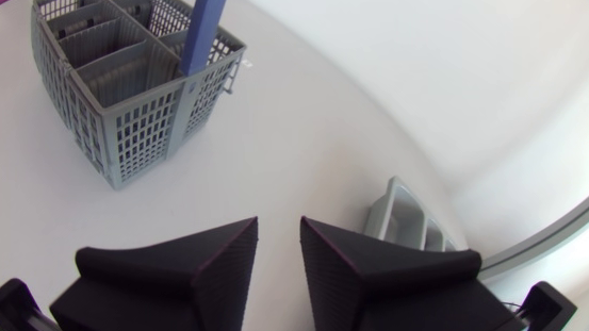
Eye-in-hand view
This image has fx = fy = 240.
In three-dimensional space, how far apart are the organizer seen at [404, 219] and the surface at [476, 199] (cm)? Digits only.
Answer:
49.4
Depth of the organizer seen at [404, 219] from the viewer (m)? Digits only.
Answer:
0.357
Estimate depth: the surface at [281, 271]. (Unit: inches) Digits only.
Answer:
9.3
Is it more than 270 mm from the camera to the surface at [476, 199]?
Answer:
yep
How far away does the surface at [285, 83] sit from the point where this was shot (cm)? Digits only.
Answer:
42.0
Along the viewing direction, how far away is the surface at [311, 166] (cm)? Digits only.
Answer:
34.2
